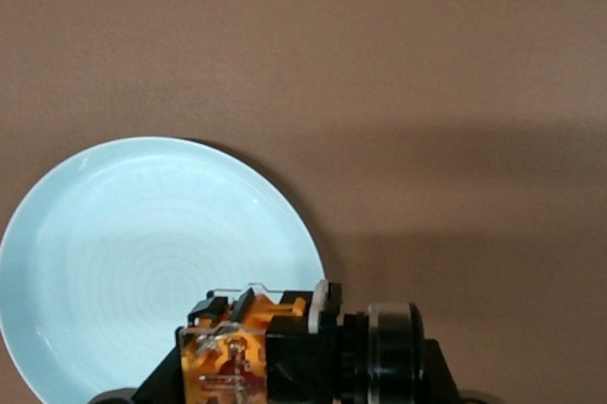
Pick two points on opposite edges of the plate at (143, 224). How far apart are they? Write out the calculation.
Real span ~ 17.1 cm
Opposite edges: (2, 328), (267, 181)
Span in the image = sqrt((267 - 2)**2 + (328 - 181)**2) = 303 px
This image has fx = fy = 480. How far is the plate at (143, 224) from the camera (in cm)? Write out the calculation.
Distance = focal length * real span / span in the image = 480 * 17.1 / 303 = 27.1 cm
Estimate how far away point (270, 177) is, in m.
0.268
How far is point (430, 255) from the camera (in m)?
0.272
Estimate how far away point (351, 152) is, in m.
0.265
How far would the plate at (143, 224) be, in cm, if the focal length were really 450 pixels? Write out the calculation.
Distance = focal length * real span / span in the image = 450 * 17.1 / 303 = 25.4 cm
